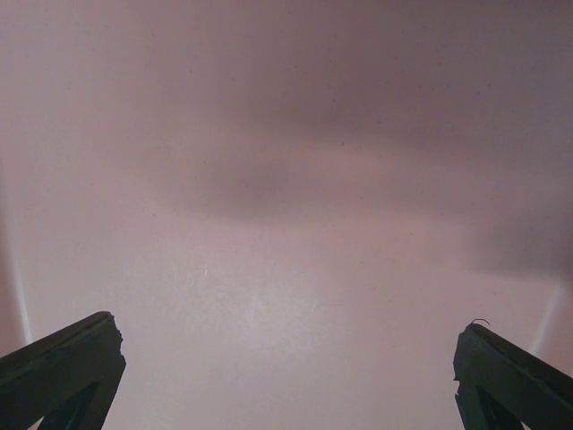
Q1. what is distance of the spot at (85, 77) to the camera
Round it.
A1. 12 cm

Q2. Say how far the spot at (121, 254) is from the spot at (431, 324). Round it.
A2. 12 cm

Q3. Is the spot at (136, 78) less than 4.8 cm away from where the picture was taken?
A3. no

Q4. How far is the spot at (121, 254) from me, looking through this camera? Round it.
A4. 14 cm

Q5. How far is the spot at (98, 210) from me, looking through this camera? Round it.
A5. 14 cm

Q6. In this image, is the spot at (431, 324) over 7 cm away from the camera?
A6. yes

